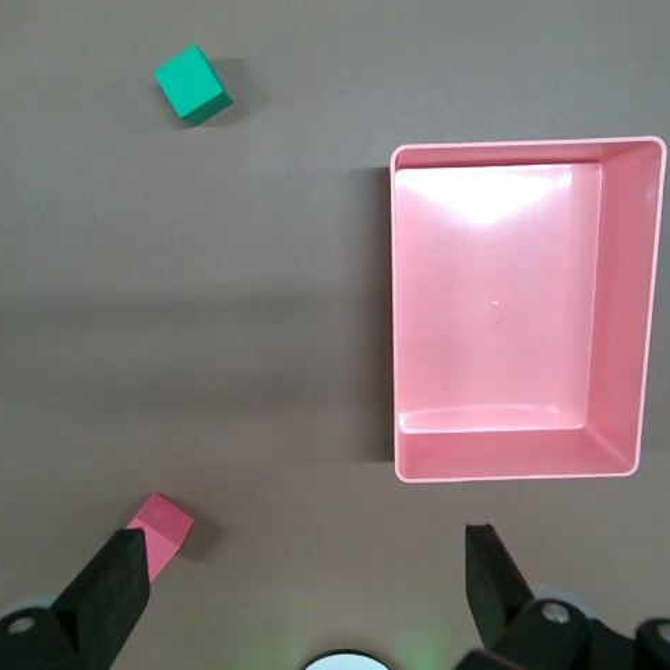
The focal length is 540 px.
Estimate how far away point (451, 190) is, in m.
0.569
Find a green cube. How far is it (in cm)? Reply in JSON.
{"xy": [189, 80], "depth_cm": 50.2}
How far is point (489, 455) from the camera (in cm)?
58.0
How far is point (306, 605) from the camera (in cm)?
68.9
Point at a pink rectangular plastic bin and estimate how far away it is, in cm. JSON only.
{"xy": [526, 240], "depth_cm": 57.9}
